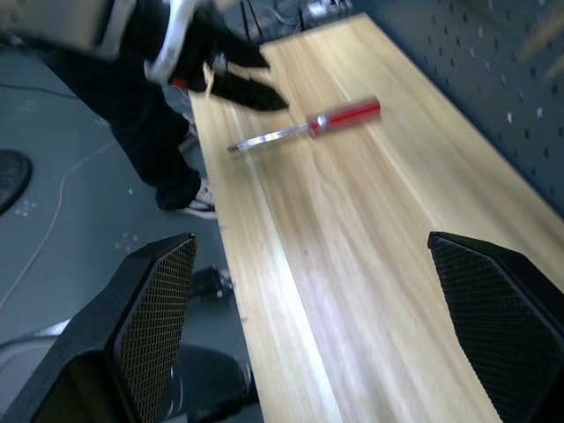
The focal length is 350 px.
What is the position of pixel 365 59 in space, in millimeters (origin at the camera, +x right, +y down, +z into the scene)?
(110, -201, 449)

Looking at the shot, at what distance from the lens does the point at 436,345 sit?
0.253m

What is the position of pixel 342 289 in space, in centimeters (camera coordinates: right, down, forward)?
(5.1, 6.3, 28.7)

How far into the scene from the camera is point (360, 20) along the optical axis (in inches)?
19.91

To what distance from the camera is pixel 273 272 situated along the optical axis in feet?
1.000

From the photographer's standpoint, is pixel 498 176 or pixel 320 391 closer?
pixel 320 391

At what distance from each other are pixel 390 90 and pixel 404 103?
28 mm

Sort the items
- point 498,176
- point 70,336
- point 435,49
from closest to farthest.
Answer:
point 70,336 < point 498,176 < point 435,49

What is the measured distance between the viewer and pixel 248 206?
1.144 feet

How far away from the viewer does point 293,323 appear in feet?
0.913

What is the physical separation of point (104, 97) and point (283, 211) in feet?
2.265

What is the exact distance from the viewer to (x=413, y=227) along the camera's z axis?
1.008 feet

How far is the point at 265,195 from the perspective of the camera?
0.353 meters

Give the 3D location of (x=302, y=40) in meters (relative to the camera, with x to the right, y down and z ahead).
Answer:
(0.032, -0.254, 0.504)

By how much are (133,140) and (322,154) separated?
73.1 centimetres

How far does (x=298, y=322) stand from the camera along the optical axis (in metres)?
0.278

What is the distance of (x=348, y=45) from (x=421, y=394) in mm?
428

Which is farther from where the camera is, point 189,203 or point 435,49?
point 189,203

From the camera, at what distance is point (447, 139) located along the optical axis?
353mm

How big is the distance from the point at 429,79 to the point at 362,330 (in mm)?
351

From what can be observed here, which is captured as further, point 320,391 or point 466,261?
point 320,391

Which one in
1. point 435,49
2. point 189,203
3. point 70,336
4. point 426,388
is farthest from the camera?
point 189,203

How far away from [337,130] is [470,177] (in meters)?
0.143
